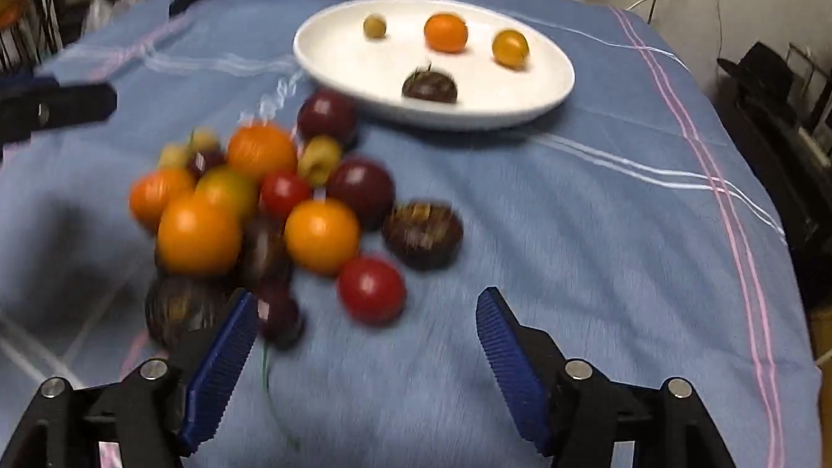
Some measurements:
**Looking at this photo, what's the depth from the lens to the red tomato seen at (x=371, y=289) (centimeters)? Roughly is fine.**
16 cm

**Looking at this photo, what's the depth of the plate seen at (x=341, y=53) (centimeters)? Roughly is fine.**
35 cm

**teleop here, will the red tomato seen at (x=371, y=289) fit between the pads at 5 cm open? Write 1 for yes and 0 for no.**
1

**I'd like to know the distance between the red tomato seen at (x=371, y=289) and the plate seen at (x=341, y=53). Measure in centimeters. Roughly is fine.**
26 cm

